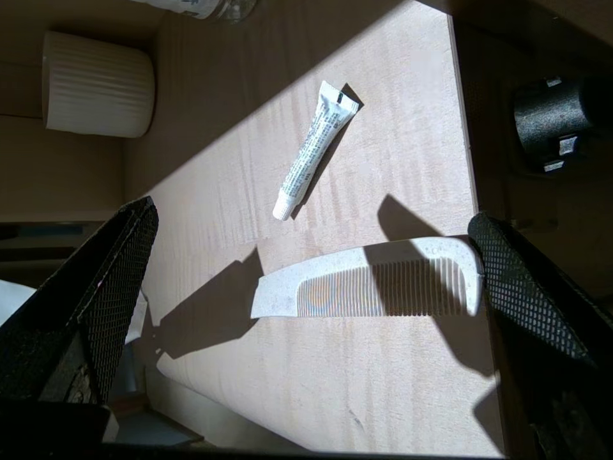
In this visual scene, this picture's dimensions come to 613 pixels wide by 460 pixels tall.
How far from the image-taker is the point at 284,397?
0.767 feet

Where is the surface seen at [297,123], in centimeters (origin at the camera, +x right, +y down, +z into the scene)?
(-0.5, -5.6, 21.6)

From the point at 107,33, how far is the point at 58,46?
0.049m

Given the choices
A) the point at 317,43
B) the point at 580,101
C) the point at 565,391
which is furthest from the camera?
the point at 317,43

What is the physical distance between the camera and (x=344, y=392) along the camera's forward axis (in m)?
0.193

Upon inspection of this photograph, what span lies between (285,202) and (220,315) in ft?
0.424

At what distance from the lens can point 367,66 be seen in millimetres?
176

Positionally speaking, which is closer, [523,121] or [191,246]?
[523,121]

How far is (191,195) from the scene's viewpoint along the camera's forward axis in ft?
1.102

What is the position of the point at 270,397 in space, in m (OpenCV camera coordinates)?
(-0.022, 0.101, 0.246)

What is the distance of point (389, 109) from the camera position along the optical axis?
0.167 metres

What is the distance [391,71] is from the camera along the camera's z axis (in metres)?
0.166

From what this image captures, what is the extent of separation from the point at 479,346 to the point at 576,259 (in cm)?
8.7

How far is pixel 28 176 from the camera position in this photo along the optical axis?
1.476ft

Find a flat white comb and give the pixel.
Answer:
[368, 278]

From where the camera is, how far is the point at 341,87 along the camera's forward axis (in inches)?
7.45

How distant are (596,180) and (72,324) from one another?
0.228m

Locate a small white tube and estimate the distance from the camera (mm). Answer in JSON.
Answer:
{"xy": [314, 149], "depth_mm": 190}

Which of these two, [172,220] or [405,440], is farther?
[172,220]
